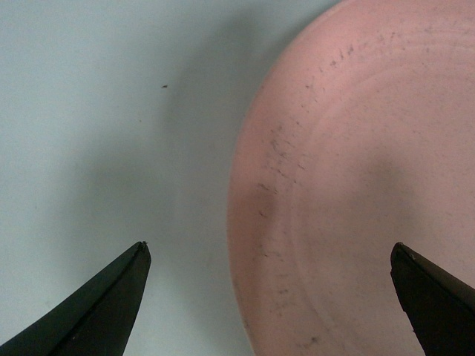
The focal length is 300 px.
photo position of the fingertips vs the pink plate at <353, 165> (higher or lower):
lower
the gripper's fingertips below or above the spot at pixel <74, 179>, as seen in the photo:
below
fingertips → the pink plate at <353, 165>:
8 centimetres
